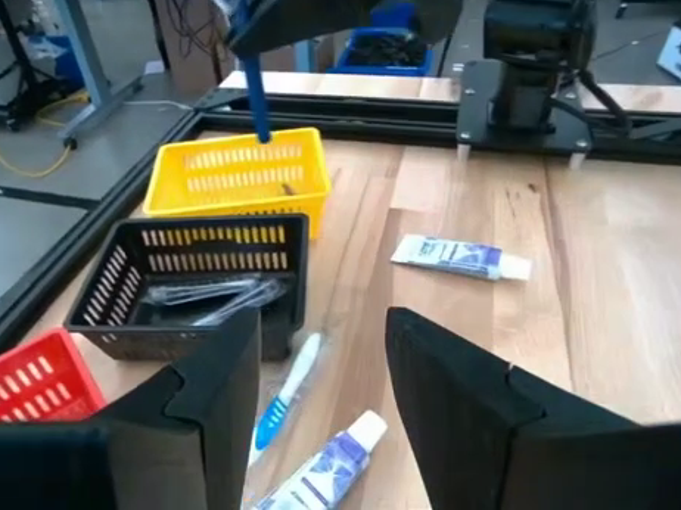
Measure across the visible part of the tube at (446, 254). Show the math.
Real size ≈ 10.1 cm
Edge pixels: (398, 245), (530, 270)
Size in pixels = √((530 - 398)² + (270 - 245)²) = 134 px
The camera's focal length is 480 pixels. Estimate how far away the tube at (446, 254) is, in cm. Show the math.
Depth = focal length · real size / size in pixels = 480 · 10.1 / 134 = 36.2 cm
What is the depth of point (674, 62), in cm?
228.4
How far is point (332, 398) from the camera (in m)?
0.305
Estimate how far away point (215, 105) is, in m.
0.605
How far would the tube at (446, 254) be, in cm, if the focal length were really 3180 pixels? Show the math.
Depth = focal length · real size / size in pixels = 3180 · 10.1 / 134 = 239.7 cm
